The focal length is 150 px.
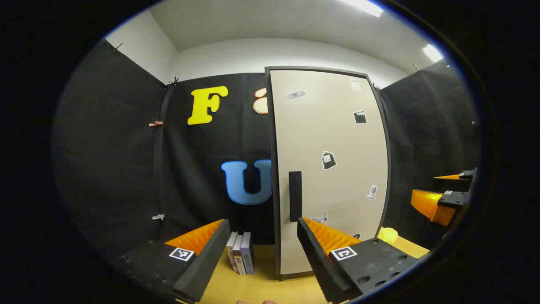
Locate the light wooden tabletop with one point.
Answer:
(263,292)

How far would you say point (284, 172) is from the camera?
0.36 metres

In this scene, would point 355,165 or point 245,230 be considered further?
point 245,230

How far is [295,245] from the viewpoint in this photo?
0.34m

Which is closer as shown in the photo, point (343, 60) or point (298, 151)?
point (298, 151)

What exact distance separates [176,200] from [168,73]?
49.74 inches

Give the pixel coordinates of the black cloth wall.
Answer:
(111, 169)

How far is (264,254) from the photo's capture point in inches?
25.62

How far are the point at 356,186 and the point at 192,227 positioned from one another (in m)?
1.00

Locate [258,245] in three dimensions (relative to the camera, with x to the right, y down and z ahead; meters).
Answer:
(-0.063, 0.701, 0.758)

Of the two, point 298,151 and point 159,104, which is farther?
point 159,104

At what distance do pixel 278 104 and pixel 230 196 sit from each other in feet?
2.16

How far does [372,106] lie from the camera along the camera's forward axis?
365 mm

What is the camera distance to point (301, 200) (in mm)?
337

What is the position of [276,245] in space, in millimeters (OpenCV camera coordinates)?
(24, 320, 347)

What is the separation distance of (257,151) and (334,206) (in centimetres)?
57.3

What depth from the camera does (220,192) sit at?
79.0cm

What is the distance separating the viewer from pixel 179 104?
0.81 metres

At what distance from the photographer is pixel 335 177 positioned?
0.35 metres
